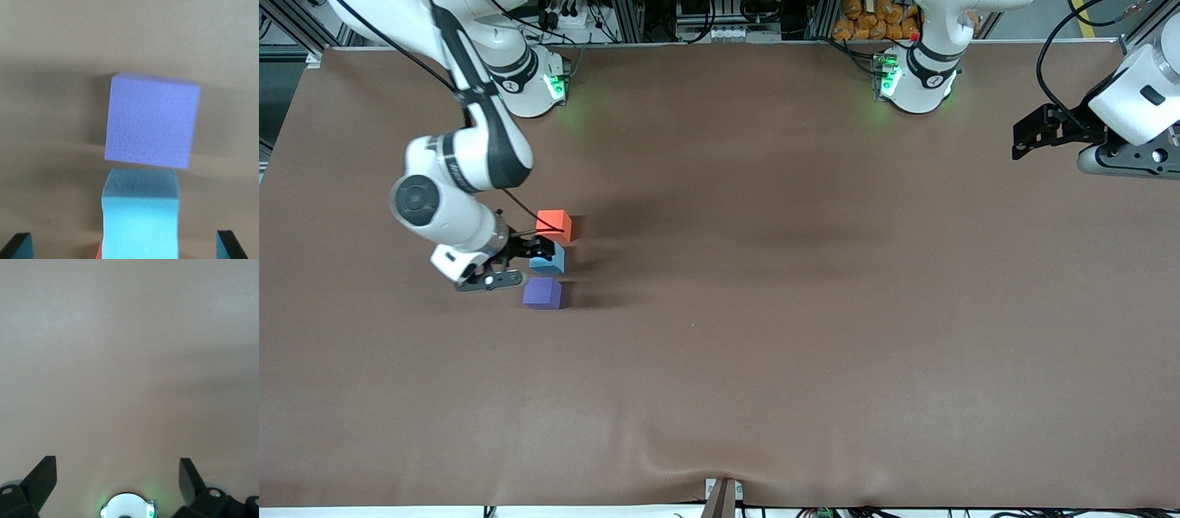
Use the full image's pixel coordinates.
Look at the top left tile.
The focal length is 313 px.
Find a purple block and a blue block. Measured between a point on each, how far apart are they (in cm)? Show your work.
Purple block: at (152, 121), depth ≈ 22.1 cm
Blue block: at (140, 227), depth ≈ 22.2 cm
Gap in the image plane ≈ 7.6 cm
Depth gap = 22.2 - 22.1 = 0.1 cm
Straight-line distance = √(gap in the image plane² + depth gap²) = √(7.6² + 0.1²) = 7.6 cm
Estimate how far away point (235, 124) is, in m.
0.279
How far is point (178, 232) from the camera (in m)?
0.309
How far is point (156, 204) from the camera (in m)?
0.219
